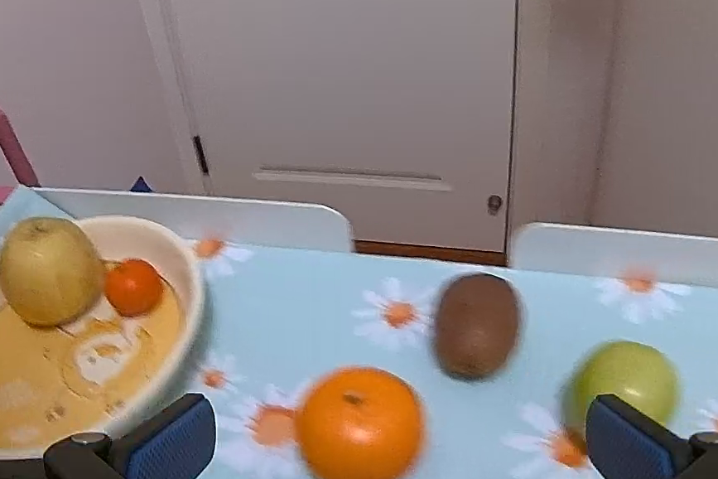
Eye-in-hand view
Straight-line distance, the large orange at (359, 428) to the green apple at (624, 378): 0.125 m.
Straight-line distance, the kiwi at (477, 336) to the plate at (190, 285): 0.174 m.
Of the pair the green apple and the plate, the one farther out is the plate.
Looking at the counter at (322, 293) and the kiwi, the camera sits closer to the kiwi.
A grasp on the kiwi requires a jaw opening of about 0.048 m.
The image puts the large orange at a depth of 0.267 m.
